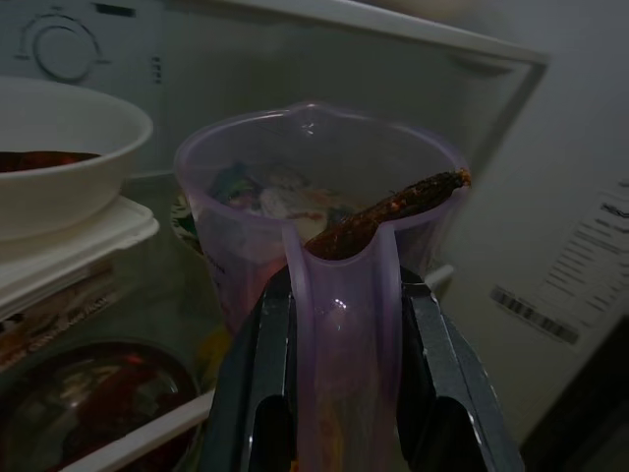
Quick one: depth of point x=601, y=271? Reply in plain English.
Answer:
Relative to the camera, point x=601, y=271 sits at a depth of 31.3 cm.
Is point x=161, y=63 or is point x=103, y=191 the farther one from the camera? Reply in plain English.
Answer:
Checking point x=161, y=63 against point x=103, y=191, the farther from the camera turns out to be point x=161, y=63.
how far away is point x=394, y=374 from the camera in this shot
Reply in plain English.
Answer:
As far as I can tell, point x=394, y=374 is 7.9 cm from the camera.
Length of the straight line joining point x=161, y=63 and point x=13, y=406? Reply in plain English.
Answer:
Point x=161, y=63 and point x=13, y=406 sit about 35.0 cm from each other.
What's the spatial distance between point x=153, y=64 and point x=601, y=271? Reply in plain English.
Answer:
The segment joining point x=153, y=64 and point x=601, y=271 has a length of 45.7 cm.
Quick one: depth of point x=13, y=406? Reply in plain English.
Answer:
Along the camera's viewing axis, point x=13, y=406 is 34.0 cm out.
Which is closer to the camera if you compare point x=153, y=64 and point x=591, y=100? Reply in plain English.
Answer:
Out of point x=153, y=64 and point x=591, y=100, closest to the camera is point x=591, y=100.
